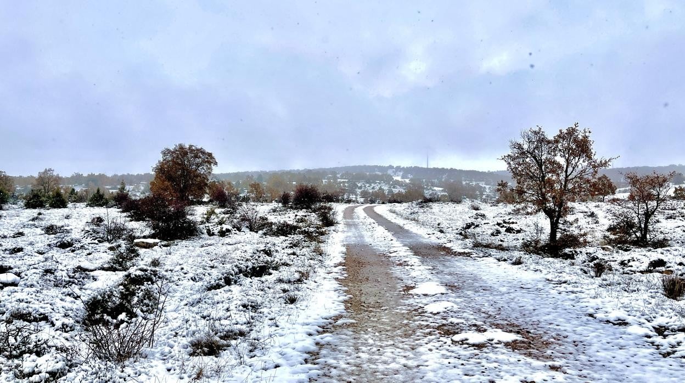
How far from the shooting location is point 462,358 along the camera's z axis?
5.42m

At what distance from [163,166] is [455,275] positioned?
40.6m

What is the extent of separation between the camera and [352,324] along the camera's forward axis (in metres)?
7.24

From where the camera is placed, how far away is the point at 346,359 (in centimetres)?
560

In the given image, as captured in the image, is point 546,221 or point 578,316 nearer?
point 578,316

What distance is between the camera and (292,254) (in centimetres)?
1515

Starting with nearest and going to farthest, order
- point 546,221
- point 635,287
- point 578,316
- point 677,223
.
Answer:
point 578,316, point 635,287, point 677,223, point 546,221

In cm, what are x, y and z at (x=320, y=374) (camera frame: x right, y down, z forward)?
(-36, 307, 513)

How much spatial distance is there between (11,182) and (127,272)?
8390 centimetres

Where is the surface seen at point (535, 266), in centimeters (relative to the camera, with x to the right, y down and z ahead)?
(759, 296, 1199)

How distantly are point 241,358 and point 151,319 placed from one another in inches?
102

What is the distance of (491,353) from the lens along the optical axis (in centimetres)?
560

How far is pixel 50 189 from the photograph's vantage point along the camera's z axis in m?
62.8

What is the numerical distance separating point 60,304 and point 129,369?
3752mm

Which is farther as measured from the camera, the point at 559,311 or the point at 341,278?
the point at 341,278

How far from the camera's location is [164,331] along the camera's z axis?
670cm

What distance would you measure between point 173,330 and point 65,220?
22.9 m

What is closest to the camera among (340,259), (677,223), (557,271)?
(557,271)

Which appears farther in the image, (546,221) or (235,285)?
(546,221)

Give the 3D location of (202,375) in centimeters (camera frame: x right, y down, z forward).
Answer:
(-231, 305, 507)

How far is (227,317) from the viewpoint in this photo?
7.68m

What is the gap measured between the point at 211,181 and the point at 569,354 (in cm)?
4779

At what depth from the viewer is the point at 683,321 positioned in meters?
6.20
